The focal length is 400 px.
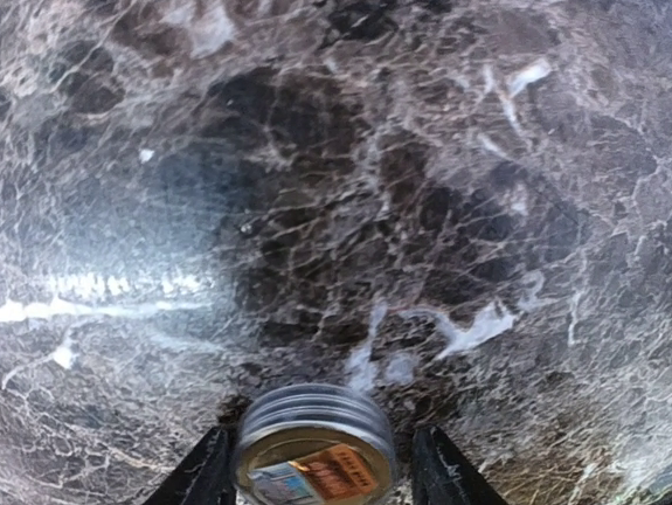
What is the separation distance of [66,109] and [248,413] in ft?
0.263

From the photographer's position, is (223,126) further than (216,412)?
No

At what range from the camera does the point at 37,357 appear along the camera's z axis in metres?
0.087

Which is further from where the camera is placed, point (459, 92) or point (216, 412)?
point (216, 412)

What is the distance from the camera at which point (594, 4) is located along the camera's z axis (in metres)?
0.061

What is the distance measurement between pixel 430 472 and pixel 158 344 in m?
0.067

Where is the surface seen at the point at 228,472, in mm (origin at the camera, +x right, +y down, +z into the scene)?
(-25, 53, 84)

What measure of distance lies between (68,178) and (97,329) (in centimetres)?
3.7

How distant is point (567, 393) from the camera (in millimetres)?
93

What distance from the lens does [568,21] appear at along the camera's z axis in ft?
0.207

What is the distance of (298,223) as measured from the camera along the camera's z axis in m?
0.076

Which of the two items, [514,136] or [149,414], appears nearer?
[514,136]

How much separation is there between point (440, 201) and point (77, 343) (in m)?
0.092

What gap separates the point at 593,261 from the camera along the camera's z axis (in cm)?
8.1

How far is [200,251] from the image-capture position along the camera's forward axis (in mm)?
78

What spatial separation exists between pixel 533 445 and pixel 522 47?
0.345 ft

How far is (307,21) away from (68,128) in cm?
5.4

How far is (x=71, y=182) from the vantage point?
7.2cm

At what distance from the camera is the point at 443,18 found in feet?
0.209

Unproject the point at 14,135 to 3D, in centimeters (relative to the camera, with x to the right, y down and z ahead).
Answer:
(-7.3, -2.6, 6.7)

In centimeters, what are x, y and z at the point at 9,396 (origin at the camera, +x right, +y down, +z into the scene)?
(-10.4, 4.7, 9.2)
